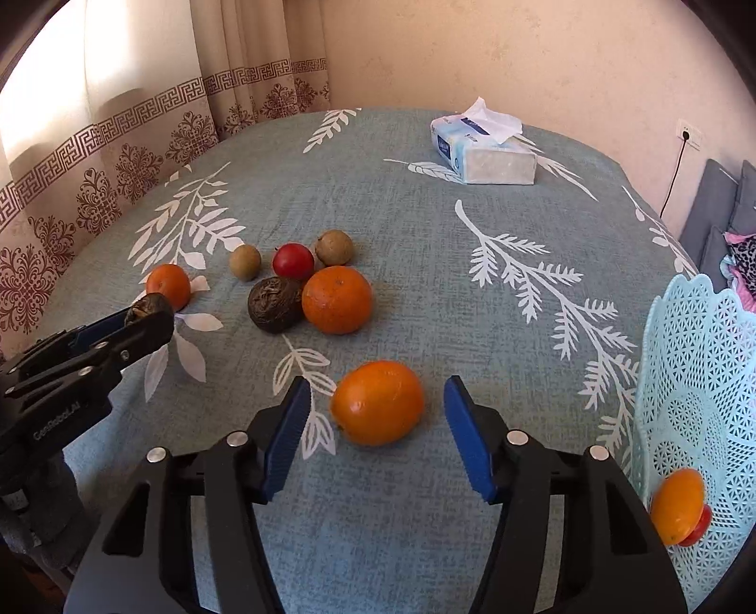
Which direction, left or right, would the small red round fruit at column 292, row 260 need to go to end up on the other side of the tissue pack as seen by the camera?
right
Hauling the small red round fruit at column 292, row 260 over to the tissue pack, which side of the small red round fruit at column 292, row 260 is the trailing side, left or right?
left
Suppose a lens blur is added that grows stronger with distance from the camera. Which of the orange at column 376, row 404 or the small red round fruit at column 292, row 260 would be more blurred?
the small red round fruit
If a background remover erased everything farther away than the nearer of the tissue pack and the orange at column 376, row 404, would the tissue pack be erased?
yes
